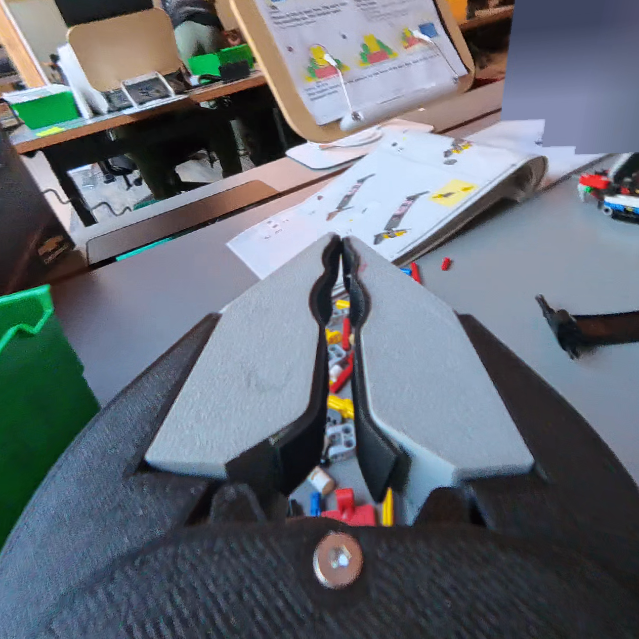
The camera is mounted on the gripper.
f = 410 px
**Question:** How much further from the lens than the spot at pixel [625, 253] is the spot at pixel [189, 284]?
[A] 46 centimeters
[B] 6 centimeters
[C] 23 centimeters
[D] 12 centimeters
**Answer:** D

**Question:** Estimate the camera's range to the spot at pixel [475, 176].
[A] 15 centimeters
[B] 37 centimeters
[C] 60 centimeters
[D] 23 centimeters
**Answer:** B

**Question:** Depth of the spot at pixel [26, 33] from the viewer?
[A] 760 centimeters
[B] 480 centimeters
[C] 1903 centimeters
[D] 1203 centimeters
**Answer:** B

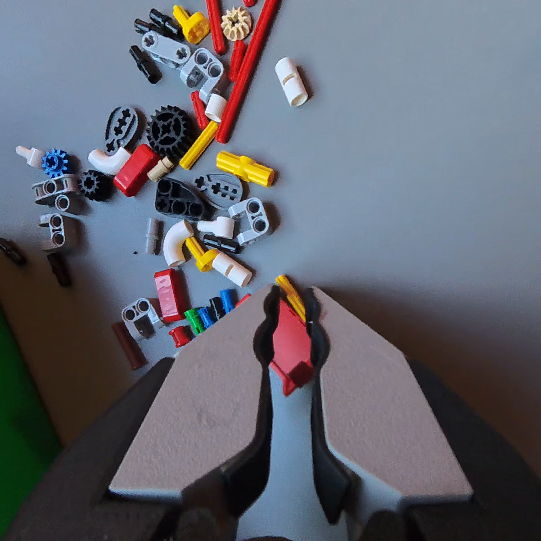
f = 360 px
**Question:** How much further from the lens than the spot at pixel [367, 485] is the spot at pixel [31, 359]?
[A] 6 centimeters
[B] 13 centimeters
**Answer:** B

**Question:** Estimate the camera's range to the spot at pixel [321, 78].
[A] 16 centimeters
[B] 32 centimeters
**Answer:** A

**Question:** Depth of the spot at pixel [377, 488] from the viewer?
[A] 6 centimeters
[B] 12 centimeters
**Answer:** A

